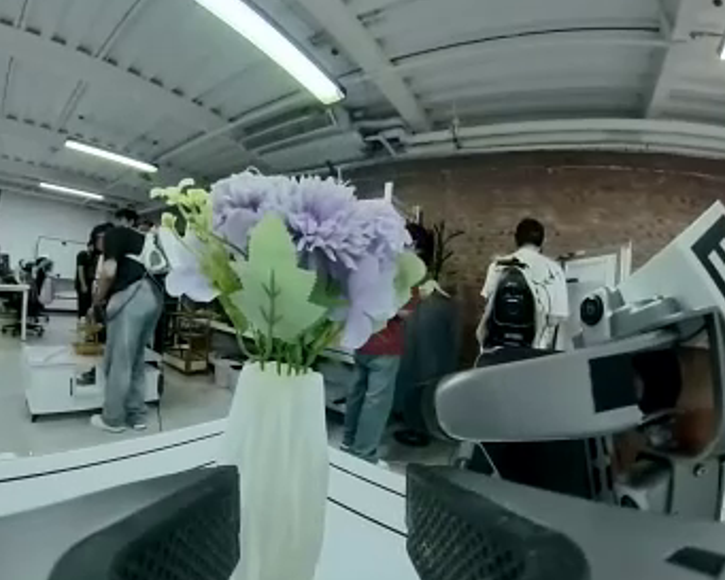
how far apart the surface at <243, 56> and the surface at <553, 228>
~2.83 m

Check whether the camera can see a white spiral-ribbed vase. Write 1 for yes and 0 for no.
1

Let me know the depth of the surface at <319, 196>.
~0.15 m

